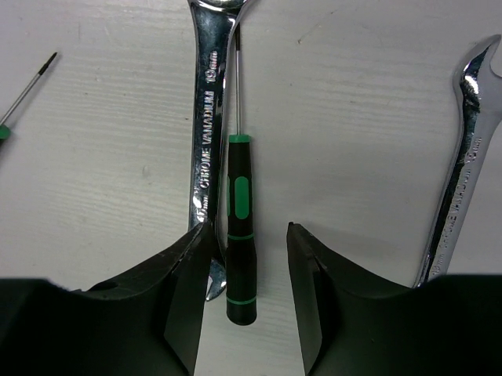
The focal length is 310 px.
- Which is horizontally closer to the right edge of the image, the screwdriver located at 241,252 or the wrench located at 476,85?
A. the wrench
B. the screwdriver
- A. the wrench
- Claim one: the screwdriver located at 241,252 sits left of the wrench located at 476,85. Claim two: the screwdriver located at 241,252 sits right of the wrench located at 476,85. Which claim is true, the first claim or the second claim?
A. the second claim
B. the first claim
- B. the first claim
